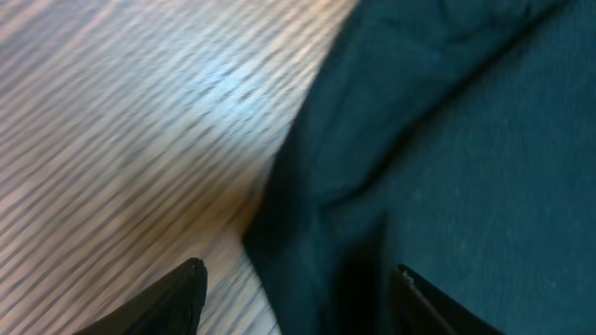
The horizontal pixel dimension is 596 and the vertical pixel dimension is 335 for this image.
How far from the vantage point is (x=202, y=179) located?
0.12 metres

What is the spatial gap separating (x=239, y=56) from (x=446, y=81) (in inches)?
3.77

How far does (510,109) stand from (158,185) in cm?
16.3

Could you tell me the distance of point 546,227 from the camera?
0.14 m

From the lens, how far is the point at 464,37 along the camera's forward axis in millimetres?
143

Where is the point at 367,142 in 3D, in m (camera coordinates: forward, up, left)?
(0.134, 0.011, -0.030)

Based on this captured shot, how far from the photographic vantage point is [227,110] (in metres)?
0.12

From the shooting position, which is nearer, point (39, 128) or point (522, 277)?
point (39, 128)

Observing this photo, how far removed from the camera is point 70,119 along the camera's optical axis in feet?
0.37

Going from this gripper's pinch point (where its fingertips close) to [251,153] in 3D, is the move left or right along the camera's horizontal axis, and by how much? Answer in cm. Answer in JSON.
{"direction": "left", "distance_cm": 1.9}

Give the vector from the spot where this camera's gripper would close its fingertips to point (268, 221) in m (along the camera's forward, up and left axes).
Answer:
(0.031, 0.011, 0.012)

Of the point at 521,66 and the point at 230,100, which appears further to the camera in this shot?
the point at 521,66

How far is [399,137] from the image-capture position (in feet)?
0.45

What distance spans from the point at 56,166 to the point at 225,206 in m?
0.06

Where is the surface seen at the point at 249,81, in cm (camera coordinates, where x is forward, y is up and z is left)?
(12.6, 3.6, 2.1)

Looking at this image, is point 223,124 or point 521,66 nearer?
point 223,124

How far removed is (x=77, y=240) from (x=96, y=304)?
0.03m

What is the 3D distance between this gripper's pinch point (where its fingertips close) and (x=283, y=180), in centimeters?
4.3

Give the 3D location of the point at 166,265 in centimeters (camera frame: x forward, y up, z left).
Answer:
(12.1, -3.9, 5.3)

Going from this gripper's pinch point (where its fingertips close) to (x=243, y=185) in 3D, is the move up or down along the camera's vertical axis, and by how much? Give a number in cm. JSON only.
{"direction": "up", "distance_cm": 2.6}

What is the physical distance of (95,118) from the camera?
0.11 m

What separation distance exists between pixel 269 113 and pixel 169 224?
61 millimetres

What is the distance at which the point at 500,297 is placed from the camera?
0.14 meters

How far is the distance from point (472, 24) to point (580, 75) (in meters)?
0.06

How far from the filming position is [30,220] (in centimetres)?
11.1
